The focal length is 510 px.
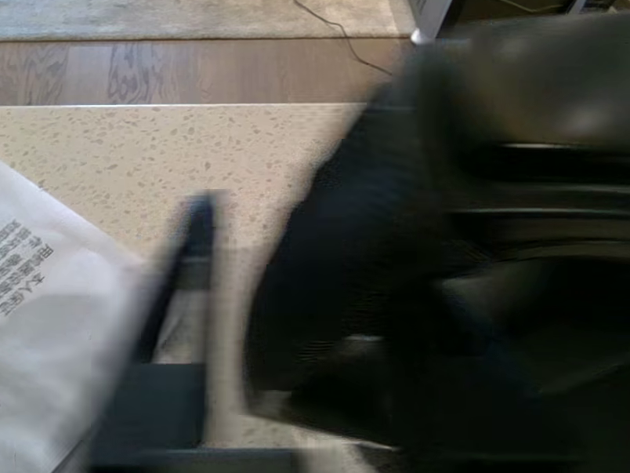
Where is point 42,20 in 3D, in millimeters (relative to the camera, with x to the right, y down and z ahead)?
(-921, -736, 1580)

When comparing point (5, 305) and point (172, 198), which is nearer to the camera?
point (5, 305)

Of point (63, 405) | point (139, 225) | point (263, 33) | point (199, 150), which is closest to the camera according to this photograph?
point (63, 405)

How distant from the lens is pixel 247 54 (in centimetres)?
162.9

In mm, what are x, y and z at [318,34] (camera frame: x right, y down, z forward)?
(7, -686, 1714)

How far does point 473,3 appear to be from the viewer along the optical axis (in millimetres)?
1527

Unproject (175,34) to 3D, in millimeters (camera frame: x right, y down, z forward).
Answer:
(-468, -681, 1634)

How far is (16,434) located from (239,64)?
155.7 centimetres

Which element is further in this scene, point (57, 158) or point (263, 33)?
point (263, 33)

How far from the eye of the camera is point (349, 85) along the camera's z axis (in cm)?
159.0

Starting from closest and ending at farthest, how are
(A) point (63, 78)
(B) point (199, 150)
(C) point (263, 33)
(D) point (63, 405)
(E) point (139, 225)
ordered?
(D) point (63, 405), (E) point (139, 225), (B) point (199, 150), (A) point (63, 78), (C) point (263, 33)

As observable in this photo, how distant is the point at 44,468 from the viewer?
18.0 cm

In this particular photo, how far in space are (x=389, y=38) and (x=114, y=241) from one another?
5.579ft

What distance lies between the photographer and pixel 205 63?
158.7 cm

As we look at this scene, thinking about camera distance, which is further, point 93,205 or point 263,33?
point 263,33

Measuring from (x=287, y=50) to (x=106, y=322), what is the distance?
1.58 m

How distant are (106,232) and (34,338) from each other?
0.200 ft

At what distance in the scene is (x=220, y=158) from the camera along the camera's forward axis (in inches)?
10.84

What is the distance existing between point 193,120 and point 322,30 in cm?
157.4

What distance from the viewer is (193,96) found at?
4.901ft

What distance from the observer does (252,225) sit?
0.26m

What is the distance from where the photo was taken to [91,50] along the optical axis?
154.8 centimetres
